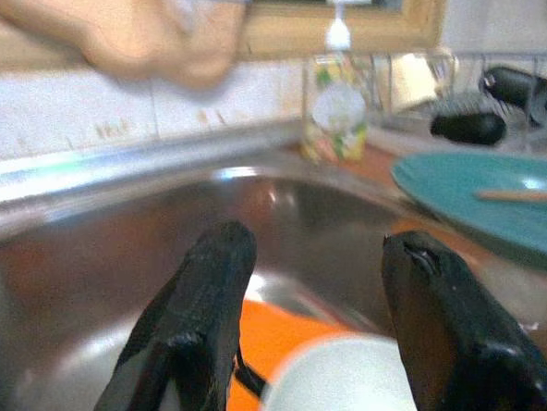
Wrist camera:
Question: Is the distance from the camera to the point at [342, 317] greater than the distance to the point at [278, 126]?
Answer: No.

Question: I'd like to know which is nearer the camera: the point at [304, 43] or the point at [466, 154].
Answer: It's the point at [466, 154].

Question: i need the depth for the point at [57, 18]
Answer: I'd say 35 cm.

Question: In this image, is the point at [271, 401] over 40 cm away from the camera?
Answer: No.

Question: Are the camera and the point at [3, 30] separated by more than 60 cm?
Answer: No.

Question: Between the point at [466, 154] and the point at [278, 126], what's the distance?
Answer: Just about 25 cm.

